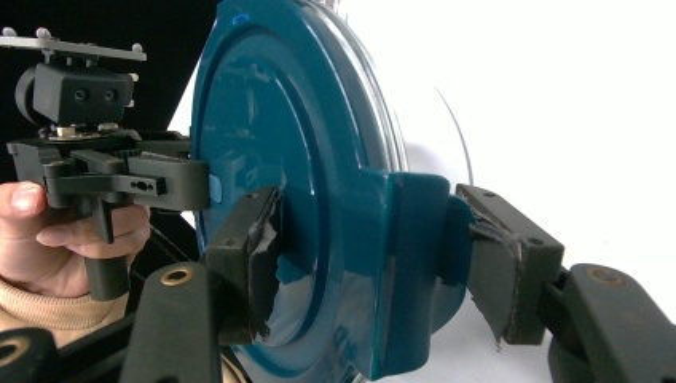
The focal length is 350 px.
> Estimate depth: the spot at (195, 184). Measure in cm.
16.4 cm
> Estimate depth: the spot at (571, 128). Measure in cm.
13.9 cm
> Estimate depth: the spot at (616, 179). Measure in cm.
12.4 cm
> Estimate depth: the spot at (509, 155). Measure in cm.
15.4 cm
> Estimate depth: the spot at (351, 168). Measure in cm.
7.4 cm
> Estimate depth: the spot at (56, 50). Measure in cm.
19.5 cm
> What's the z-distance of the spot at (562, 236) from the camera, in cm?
13.0 cm
